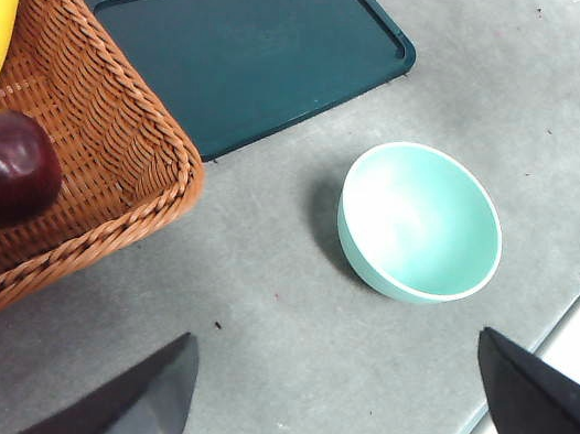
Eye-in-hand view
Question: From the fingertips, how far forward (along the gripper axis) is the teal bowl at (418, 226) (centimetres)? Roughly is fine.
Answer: Approx. 28 centimetres.

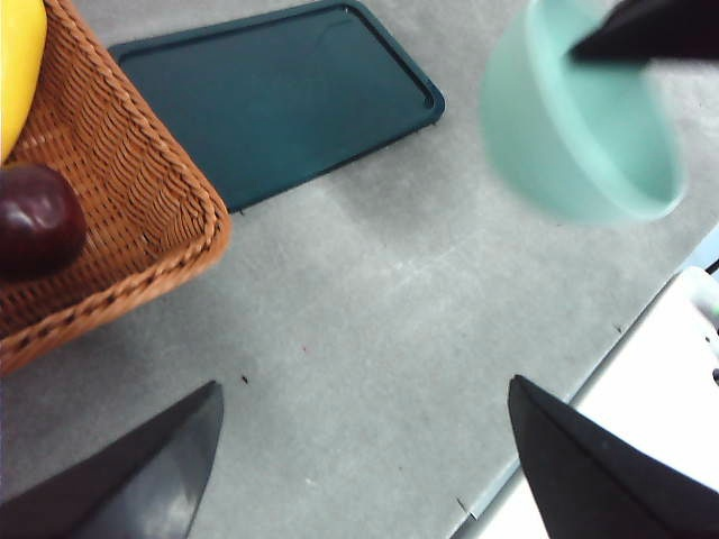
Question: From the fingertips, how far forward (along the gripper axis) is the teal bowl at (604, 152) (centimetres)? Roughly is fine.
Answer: Approx. 22 centimetres.

